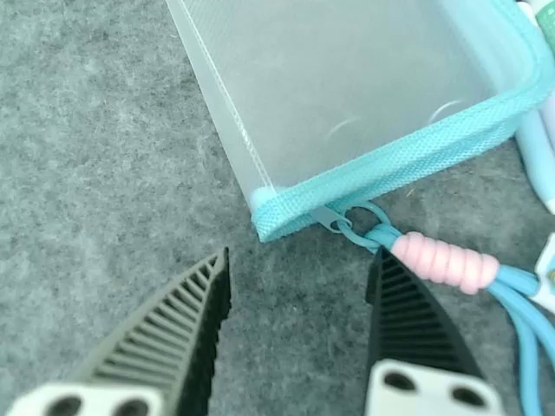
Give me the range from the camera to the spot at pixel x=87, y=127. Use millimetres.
172 millimetres
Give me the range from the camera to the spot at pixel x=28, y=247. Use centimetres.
15.6 centimetres
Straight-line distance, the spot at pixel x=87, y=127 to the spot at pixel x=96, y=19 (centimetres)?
5.9 centimetres
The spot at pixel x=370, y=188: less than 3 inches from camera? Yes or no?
no
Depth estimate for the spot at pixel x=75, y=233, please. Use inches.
6.2 inches
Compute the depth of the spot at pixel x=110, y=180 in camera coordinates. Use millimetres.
164 millimetres
